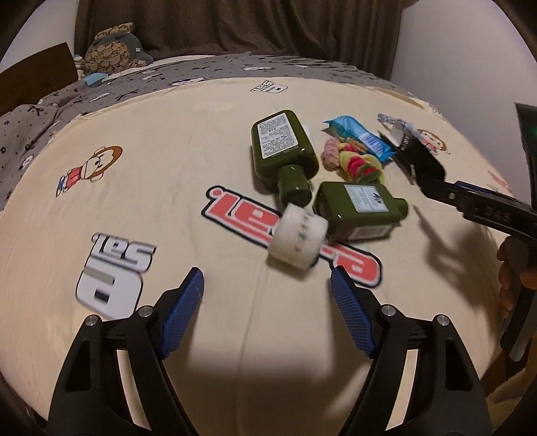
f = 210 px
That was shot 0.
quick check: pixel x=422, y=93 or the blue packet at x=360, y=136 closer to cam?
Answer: The blue packet at x=360, y=136.
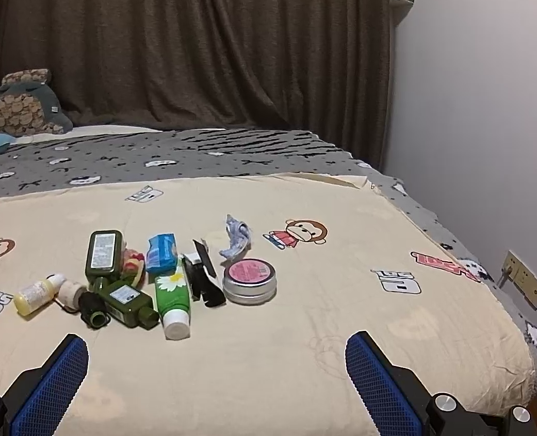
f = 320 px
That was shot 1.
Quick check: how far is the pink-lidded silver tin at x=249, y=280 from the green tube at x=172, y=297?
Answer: 95 millimeters.
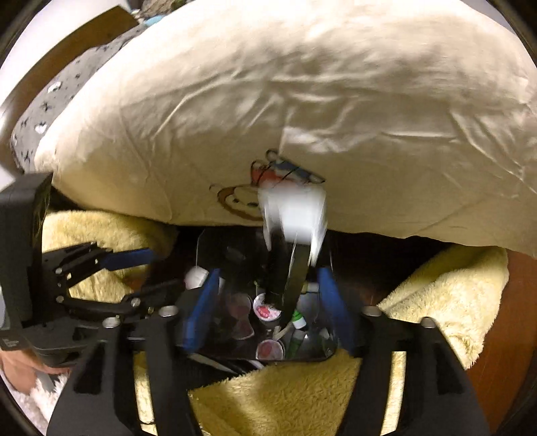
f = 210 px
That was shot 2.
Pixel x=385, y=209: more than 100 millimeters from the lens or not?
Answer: Yes.
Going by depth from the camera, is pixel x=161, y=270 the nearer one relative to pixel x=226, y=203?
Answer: No.
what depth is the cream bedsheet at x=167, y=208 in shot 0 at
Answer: 154 millimeters.
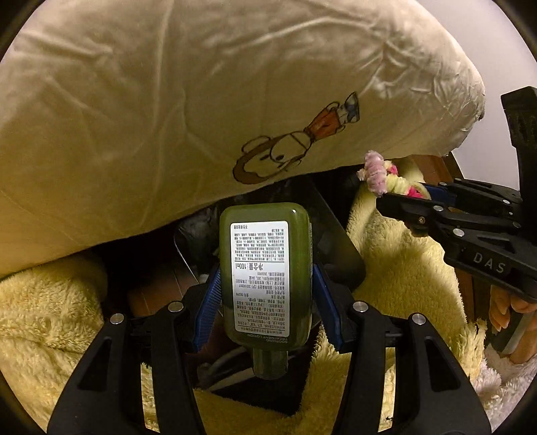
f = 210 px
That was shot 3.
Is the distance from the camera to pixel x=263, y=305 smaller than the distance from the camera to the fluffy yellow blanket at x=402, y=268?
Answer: Yes.
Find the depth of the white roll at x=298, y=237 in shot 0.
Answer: 112 millimeters.
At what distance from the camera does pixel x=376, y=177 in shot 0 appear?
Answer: 162 millimeters.
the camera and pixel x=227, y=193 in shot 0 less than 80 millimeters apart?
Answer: No.
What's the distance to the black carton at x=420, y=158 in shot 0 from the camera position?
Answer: 188 millimeters.
